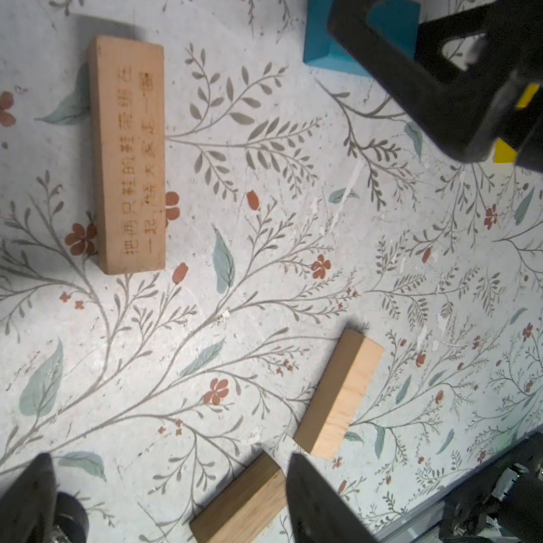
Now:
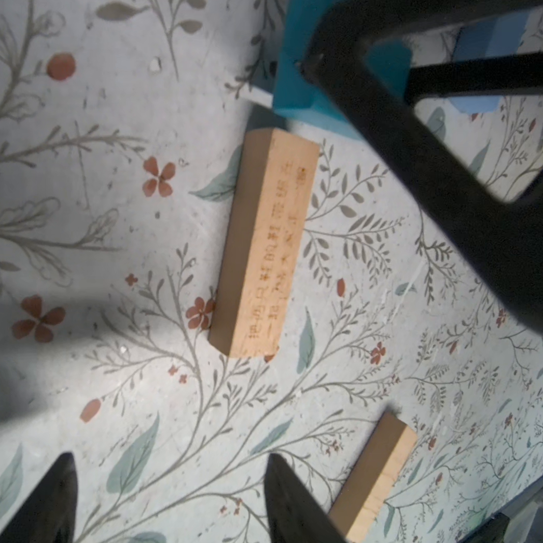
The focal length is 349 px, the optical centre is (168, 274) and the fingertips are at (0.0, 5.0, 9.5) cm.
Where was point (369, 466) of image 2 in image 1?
[331, 383]
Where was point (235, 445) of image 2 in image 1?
[159, 367]
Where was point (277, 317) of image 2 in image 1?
[155, 231]
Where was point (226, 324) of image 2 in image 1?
[102, 245]
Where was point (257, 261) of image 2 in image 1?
[114, 175]
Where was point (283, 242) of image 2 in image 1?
[143, 153]
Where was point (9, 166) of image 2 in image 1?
out of view
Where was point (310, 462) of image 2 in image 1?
[259, 382]
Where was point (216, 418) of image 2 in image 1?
[129, 342]
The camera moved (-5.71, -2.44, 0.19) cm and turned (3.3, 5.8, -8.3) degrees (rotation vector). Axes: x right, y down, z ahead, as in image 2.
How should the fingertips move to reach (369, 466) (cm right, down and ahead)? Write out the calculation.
Same point in image 1: (331, 383)
Lens distortion: small
Without the rotation = (331, 383) rotated by (-3.3, -5.8, 8.3) degrees = (275, 420)
Parallax in x = 275 - 369 = -94 px
Pixels from centre = 275 - 168 = 107 px
Depth = (focal length * move right - pixels from centre * move ahead) / parallax = (349 * (-5.71) - 107 * 0.19) / (-94) = (-1992.79 - 20.33) / (-94) = -2013.12 / (-94) = 21.4 cm
Right of the camera ~ 12.4 cm
Down from the camera ~ 11.0 cm
From the fingertips = (right, down, depth) - fingertips = (12.4, 11.0, 21.4) - (0.0, 5.0, 9.5) = (12.4, 6.0, 11.9) cm
Would the fingertips close on that exact spot? no
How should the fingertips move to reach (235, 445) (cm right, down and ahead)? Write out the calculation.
Same point in image 1: (159, 367)
Lens distortion: small
Without the rotation = (159, 367) rotated by (-3.3, -5.8, 8.3) degrees = (108, 385)
Parallax in x = 108 - 235 = -127 px
Pixels from centre = 108 - 168 = -60 px
Depth = (focal length * move right - pixels from centre * move ahead) / parallax = (349 * (-5.71) - (-60) * 0.19) / (-127) = (-1992.79 - (-11.4)) / (-127) = -1981.39 / (-127) = 15.6 cm
Right of the camera ~ 3.0 cm
Down from the camera ~ 7.2 cm
From the fingertips = (right, down, depth) - fingertips = (3.0, 7.2, 15.6) - (0.0, 5.0, 9.5) = (3.0, 2.2, 6.1) cm
Would the fingertips close on that exact spot? no
